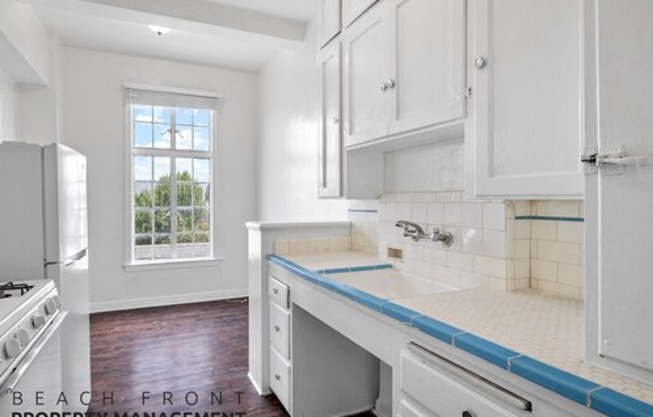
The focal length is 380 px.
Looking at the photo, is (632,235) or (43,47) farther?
(43,47)

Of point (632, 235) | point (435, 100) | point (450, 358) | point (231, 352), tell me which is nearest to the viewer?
point (632, 235)

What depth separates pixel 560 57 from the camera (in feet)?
3.44

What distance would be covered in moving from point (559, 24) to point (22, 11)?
347cm

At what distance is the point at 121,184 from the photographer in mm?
4026

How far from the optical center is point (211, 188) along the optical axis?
14.9 feet

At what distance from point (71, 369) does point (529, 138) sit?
2.19 m

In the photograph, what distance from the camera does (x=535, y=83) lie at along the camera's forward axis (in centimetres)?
111

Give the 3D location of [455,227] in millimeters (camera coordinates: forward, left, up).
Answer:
(1780, -577, -84)

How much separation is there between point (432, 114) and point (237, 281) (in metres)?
3.68

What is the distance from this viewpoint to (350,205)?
2.73 m

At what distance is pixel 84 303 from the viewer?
6.98ft

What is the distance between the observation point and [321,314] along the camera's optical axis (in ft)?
5.79

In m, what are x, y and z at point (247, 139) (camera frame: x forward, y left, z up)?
(4.65, 0.99, 0.85)

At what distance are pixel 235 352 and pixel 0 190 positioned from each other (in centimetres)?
200

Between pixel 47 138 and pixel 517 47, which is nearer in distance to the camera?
pixel 517 47

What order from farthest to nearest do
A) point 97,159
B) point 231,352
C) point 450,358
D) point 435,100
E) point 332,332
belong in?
point 97,159, point 231,352, point 332,332, point 435,100, point 450,358

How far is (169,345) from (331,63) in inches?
99.8

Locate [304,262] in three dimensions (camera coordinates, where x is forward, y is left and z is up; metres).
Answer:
(2.14, 0.13, -0.30)

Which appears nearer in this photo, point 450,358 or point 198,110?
point 450,358

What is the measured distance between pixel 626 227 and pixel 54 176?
6.59ft

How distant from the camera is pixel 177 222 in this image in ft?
14.5

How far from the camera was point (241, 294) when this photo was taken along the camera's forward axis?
4.66 metres
